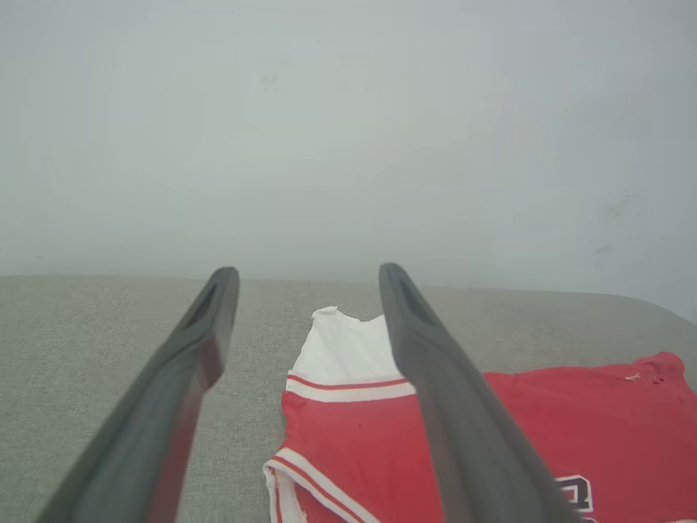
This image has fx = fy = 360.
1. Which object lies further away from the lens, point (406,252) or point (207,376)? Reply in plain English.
Looking at point (406,252) and point (207,376), the one further back is point (406,252).
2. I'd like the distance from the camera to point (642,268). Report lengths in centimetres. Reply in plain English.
Looking through the camera, point (642,268) is about 85.8cm away.
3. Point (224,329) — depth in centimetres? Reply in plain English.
Relative to the camera, point (224,329) sits at a depth of 8.7cm.
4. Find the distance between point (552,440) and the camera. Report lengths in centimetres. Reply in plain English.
Seen from the camera, point (552,440) lies at a depth of 30.0cm.
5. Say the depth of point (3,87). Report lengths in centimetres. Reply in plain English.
The distance between the lens and point (3,87) is 45.4cm.
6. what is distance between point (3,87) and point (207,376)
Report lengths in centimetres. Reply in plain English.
Point (3,87) and point (207,376) sit about 65.3cm from each other.
